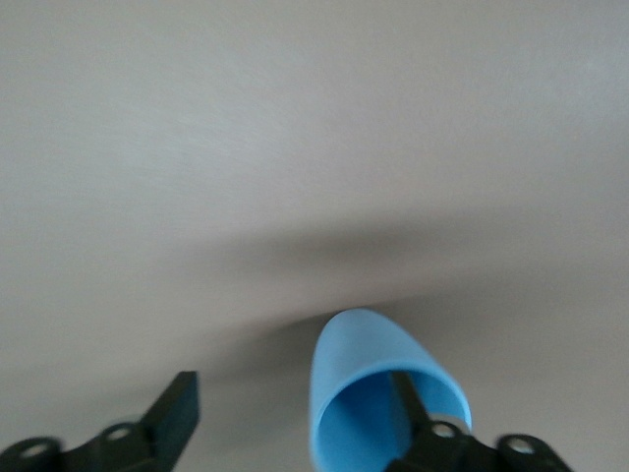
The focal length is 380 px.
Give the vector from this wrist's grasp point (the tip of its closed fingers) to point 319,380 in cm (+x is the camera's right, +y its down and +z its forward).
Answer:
(1.2, 1.1, 3.4)

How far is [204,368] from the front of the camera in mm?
279

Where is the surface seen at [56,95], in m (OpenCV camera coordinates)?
(-0.165, -0.091, 0.238)

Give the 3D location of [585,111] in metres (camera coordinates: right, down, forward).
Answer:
(0.189, -0.091, 0.266)

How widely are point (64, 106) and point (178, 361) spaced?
18.7 cm

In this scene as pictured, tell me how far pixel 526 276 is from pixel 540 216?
0.046 m

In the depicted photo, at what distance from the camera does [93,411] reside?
279 mm

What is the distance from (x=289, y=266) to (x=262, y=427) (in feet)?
0.423

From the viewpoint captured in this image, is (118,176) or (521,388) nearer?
(118,176)

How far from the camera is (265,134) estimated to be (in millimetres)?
252

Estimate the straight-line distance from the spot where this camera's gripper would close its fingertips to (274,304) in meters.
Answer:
0.113

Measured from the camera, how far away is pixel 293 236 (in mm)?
266

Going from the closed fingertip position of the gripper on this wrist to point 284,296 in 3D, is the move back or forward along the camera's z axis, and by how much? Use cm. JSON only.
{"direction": "forward", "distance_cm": 11.0}

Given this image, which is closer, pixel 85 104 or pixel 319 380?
pixel 319 380

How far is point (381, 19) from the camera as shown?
0.801 feet

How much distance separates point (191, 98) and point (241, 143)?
42mm

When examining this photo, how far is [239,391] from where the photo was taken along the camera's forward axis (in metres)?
0.285

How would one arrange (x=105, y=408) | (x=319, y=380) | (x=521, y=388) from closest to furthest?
(x=319, y=380) < (x=105, y=408) < (x=521, y=388)

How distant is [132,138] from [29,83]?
68mm

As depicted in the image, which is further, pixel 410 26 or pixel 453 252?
pixel 453 252

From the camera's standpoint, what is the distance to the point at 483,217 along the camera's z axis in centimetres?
27.4

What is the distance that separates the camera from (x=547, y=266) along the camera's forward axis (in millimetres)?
285

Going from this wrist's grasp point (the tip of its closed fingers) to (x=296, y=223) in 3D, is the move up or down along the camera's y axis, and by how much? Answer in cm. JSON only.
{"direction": "up", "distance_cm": 7.4}

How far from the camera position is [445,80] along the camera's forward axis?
25.5 centimetres

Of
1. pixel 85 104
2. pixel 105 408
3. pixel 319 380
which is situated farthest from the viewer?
pixel 105 408

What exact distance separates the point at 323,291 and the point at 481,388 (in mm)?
151

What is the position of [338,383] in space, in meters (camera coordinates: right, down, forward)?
(0.010, 0.066, 0.176)
